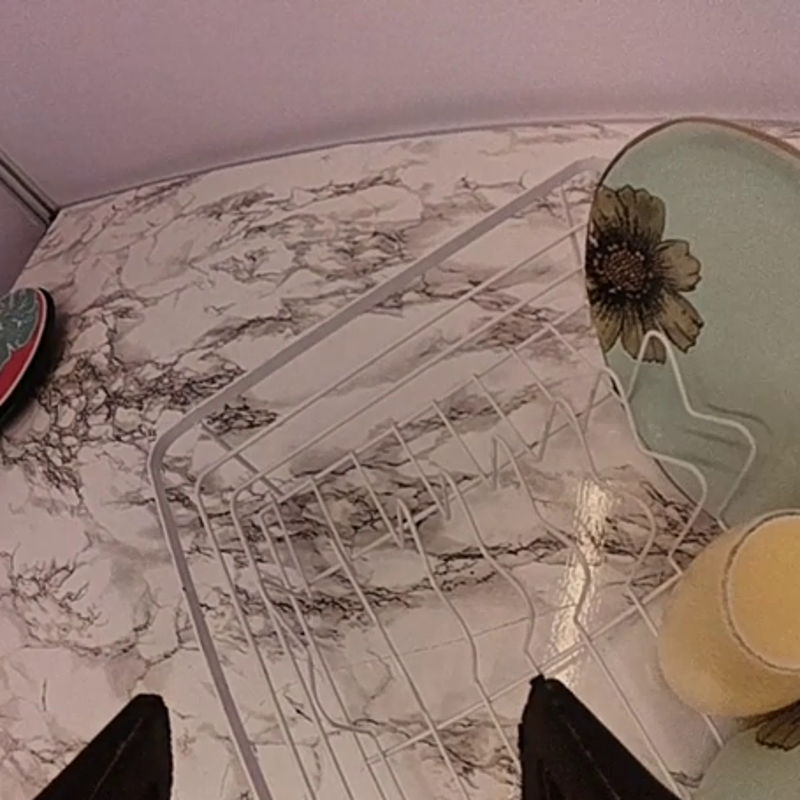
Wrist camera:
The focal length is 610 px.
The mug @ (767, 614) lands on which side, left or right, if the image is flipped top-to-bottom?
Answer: right
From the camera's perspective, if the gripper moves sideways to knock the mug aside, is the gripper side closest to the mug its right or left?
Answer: right
